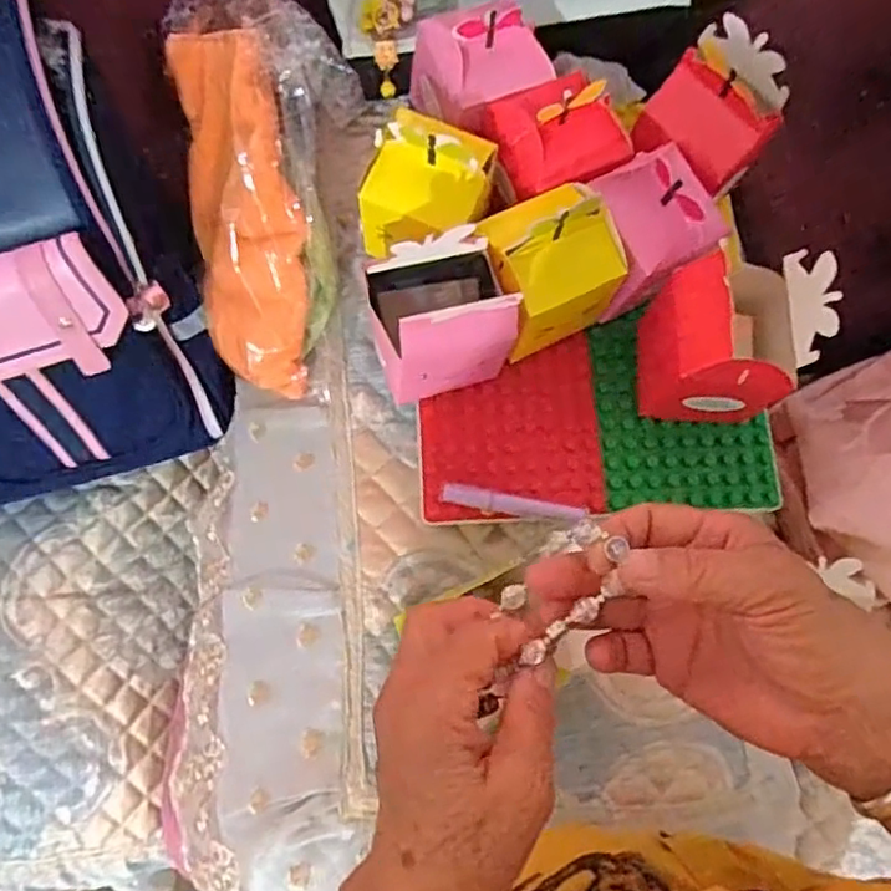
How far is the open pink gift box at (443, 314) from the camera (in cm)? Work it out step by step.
Endpoints: (411, 242), (460, 388)
Real size ~ 10.7 cm
Size in pixels = sqrt((460 - 411)**2 + (388 - 242)**2) = 154 px
Focal length ~ 770 px
Distance from the camera = focal length * real size / size in pixels = 770 * 10.7 / 154 = 53.5 cm
